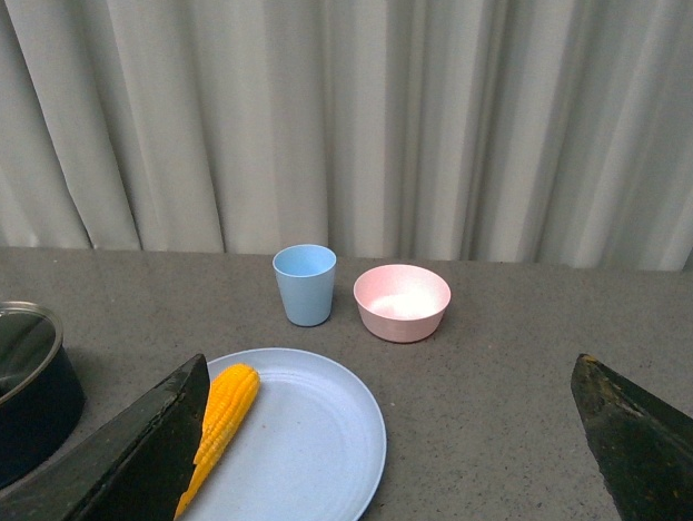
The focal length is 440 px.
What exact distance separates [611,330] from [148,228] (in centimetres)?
68.9

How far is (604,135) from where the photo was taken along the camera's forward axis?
1.966 feet

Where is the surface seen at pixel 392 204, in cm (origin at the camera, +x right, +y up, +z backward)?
(6.9, 8.6, -67.9)

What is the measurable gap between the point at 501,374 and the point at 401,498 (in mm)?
185

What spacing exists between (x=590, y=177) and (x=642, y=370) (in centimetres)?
28.4

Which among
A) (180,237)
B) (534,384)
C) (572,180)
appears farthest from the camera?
(180,237)

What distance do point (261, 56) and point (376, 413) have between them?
452 mm

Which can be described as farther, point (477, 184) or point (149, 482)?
point (477, 184)

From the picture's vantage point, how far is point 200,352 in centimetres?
51.5

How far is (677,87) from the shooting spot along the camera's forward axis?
1.876 ft

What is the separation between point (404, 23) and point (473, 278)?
359 millimetres

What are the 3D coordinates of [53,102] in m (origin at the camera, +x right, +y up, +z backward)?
(-0.393, 0.211, -0.590)

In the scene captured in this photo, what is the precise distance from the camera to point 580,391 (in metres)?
0.097

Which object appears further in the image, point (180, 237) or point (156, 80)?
point (180, 237)

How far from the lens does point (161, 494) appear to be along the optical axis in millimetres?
78

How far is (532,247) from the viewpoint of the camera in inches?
27.64

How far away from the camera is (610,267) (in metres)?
0.697

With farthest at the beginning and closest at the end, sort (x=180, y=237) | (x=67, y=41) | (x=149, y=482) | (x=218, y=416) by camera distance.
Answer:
(x=180, y=237) → (x=67, y=41) → (x=218, y=416) → (x=149, y=482)

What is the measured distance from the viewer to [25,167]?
2.156 ft

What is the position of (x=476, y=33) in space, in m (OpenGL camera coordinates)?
(0.160, 0.279, -0.546)

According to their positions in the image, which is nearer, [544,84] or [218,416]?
[218,416]

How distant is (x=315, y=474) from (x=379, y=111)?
45.3 cm

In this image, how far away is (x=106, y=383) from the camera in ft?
1.555
